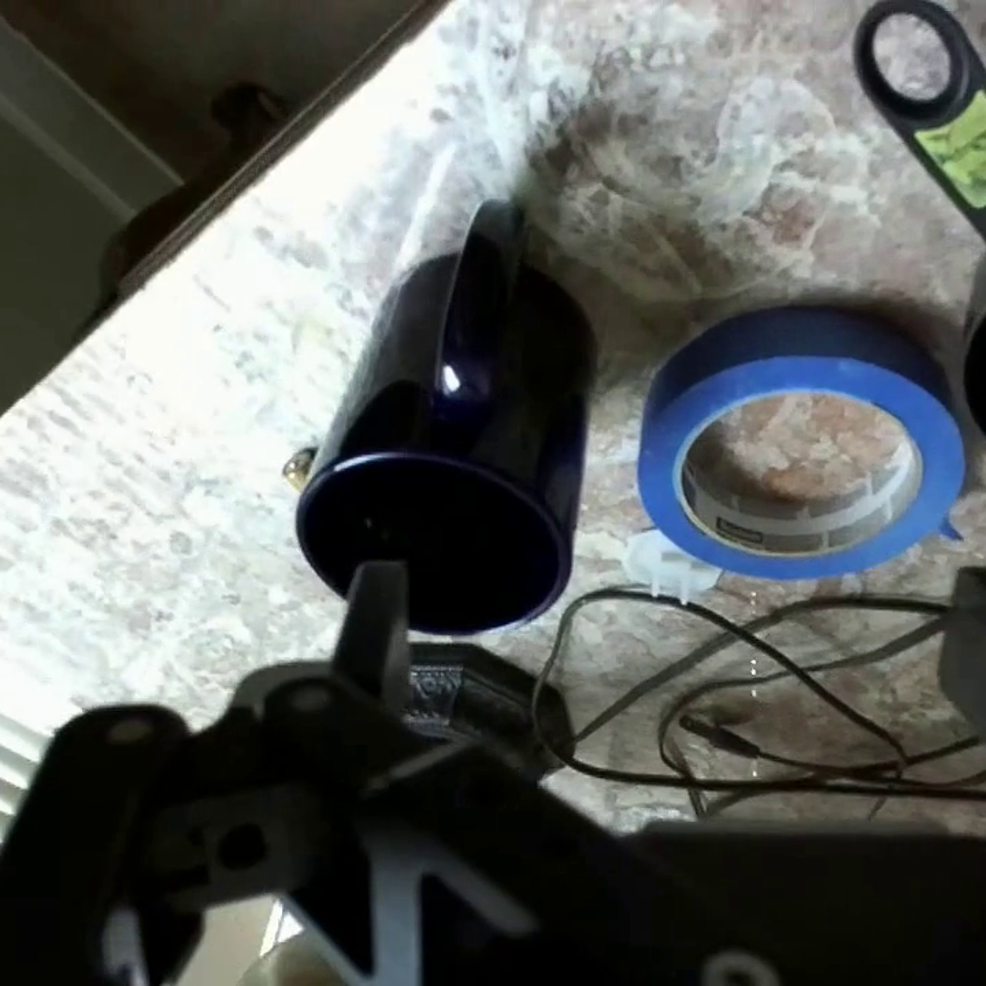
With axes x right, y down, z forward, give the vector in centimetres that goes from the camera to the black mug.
(-0.3, -3.4, 26.5)
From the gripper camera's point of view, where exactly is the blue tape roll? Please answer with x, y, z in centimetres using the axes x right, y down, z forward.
(9.3, -4.5, 31.2)
